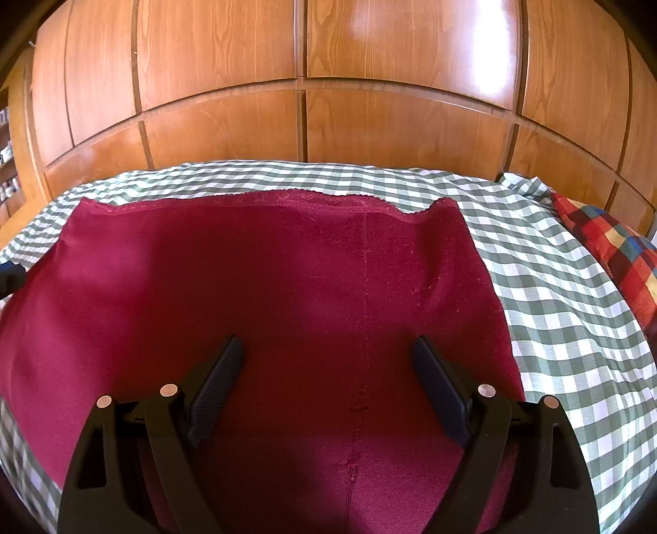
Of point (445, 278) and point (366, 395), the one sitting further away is point (445, 278).
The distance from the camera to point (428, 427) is 0.083 metres.
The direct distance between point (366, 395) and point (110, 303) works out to 0.165 metres.
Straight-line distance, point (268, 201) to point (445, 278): 0.131 metres.
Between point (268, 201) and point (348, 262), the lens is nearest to point (348, 262).
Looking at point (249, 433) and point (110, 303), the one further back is point (110, 303).
